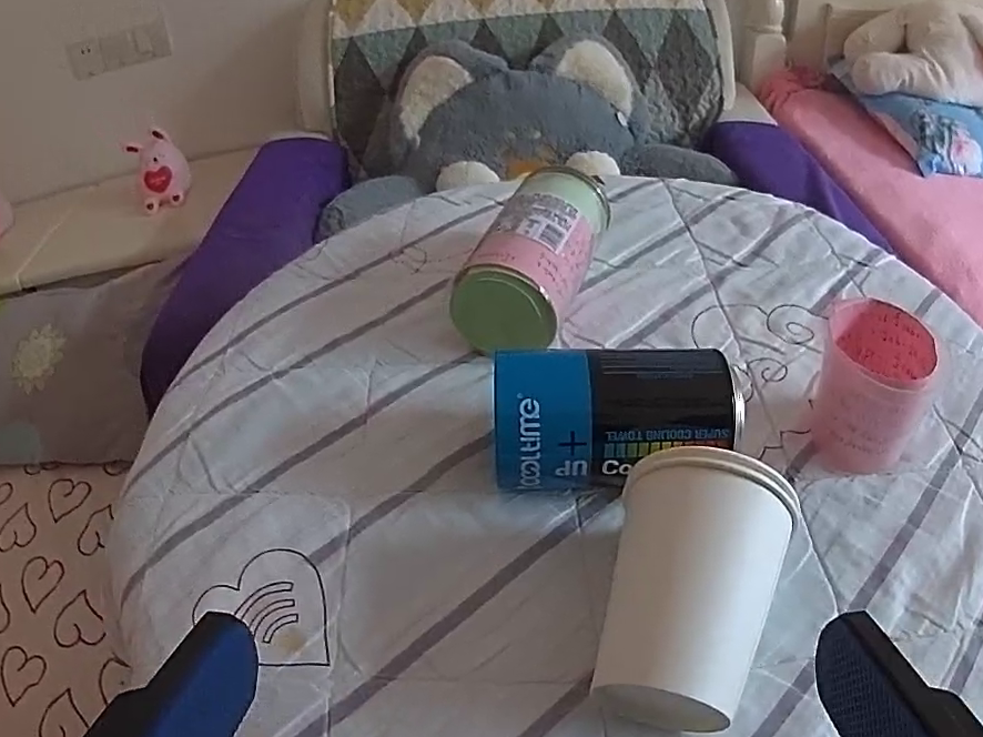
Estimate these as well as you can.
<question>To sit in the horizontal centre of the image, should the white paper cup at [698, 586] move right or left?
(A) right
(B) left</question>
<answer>B</answer>
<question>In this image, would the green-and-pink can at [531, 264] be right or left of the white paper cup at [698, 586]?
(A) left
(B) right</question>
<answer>A</answer>
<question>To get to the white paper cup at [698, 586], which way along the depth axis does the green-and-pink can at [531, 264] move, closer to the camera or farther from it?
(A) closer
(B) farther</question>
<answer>A</answer>
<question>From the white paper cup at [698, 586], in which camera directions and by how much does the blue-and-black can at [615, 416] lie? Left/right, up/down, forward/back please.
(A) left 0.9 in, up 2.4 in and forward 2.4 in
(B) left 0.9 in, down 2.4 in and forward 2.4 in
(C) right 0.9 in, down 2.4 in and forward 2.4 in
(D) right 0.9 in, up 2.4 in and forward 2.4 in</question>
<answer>A</answer>
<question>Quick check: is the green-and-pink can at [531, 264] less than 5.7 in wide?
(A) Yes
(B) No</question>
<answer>A</answer>
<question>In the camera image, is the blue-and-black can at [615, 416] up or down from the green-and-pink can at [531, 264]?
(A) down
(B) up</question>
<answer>A</answer>
